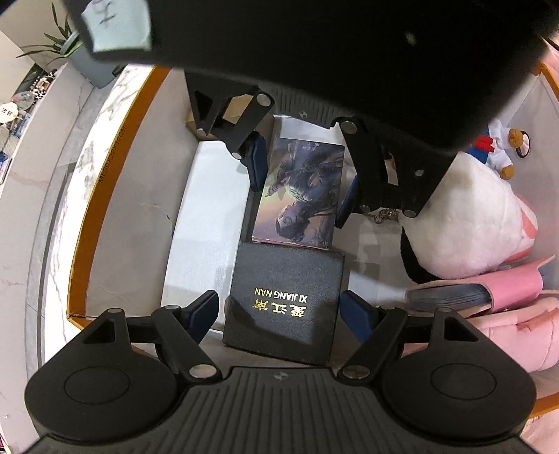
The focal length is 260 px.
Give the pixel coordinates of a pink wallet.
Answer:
[507,290]

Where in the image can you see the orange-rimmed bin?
[105,167]

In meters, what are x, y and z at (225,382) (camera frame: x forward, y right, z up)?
(0.053, -0.014, -0.037)

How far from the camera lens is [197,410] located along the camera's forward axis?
4.3cm

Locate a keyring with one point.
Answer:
(384, 213)

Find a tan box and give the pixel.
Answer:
(190,122)

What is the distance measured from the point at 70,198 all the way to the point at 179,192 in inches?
7.56

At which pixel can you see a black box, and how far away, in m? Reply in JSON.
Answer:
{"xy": [286, 279], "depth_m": 0.132}

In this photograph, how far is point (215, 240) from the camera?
0.177 meters

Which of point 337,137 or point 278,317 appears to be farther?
point 337,137

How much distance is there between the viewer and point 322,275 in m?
0.130

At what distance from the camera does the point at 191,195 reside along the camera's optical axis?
19.2 centimetres

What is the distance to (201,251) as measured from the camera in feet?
0.585

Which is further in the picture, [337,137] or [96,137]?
[96,137]

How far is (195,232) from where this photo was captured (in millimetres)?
183

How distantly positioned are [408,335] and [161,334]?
0.291 feet

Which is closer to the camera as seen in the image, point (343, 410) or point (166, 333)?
point (343, 410)

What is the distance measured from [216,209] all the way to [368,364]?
15.3 cm

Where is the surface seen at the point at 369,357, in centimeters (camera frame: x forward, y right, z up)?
(6.4, 2.5, -3.6)

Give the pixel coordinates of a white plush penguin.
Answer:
[461, 216]

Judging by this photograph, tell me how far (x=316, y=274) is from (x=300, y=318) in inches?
0.94

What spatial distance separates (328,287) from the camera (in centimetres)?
12.8

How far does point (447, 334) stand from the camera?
0.244 ft
